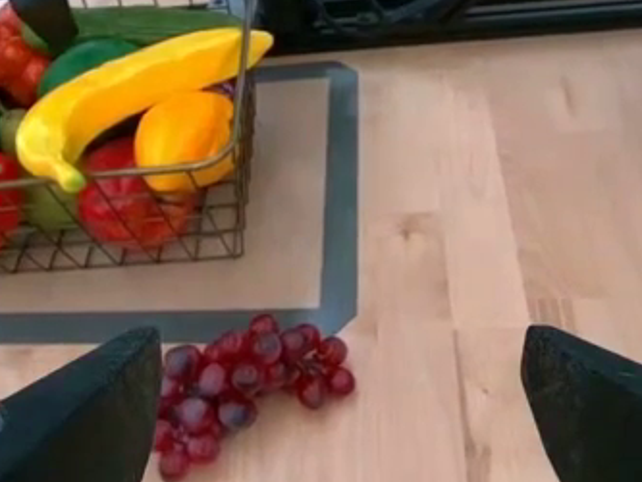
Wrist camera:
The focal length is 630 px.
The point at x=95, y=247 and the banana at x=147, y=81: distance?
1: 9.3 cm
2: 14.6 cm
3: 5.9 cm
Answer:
2
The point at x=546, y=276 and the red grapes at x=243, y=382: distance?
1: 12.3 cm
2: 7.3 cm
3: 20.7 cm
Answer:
3
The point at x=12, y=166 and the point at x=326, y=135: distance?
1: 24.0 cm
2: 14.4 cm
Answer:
1
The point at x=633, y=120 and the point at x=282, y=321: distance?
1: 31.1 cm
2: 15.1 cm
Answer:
1
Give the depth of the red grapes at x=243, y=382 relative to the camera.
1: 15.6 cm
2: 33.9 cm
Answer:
2
